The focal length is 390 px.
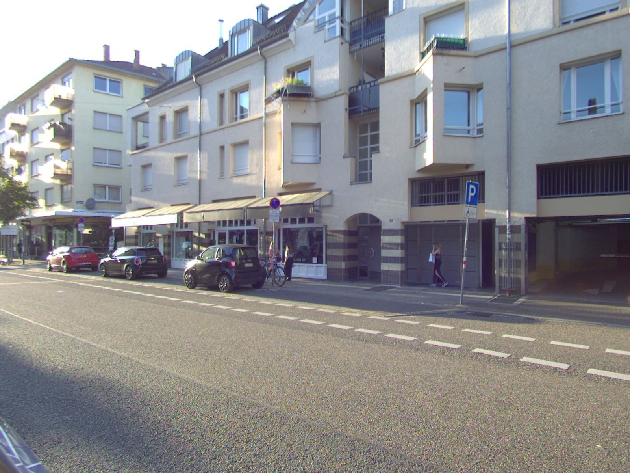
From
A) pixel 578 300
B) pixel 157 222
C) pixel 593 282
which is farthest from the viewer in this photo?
pixel 157 222

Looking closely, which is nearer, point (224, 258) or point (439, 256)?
point (224, 258)

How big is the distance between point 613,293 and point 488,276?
141 inches

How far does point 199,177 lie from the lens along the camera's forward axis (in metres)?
21.5

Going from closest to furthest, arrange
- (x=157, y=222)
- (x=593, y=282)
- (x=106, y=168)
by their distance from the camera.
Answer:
1. (x=593, y=282)
2. (x=157, y=222)
3. (x=106, y=168)

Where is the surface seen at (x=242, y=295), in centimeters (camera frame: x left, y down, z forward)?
(228, 181, 1238)

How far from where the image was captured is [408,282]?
15350mm

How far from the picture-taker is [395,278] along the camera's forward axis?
14.2 m

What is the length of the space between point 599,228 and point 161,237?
24461mm

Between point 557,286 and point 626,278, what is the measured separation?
490 cm

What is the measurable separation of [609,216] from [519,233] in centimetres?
221

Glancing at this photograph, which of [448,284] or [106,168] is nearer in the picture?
[448,284]

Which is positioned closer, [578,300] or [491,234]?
[578,300]

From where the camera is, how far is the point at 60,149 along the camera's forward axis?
1364 inches

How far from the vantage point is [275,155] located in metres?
18.1

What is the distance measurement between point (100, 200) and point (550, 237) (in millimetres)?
33501

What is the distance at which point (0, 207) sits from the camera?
2976cm

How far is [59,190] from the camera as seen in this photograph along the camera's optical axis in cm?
3449

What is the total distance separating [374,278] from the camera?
16.4 metres

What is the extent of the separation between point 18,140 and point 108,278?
3439 cm

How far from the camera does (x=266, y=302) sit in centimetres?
1105

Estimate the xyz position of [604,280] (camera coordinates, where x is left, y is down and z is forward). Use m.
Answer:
(-11.48, 1.69, 15.61)

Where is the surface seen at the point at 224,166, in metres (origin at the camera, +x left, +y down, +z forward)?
(4.79, -3.58, 20.70)
